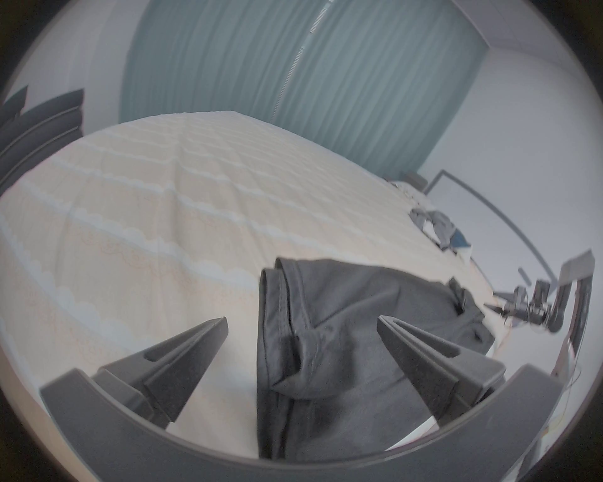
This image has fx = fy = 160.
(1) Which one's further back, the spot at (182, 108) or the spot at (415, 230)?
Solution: the spot at (182, 108)
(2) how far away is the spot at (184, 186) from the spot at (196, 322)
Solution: ~17.3 centimeters
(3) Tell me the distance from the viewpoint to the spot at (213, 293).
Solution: ~11.4 centimeters
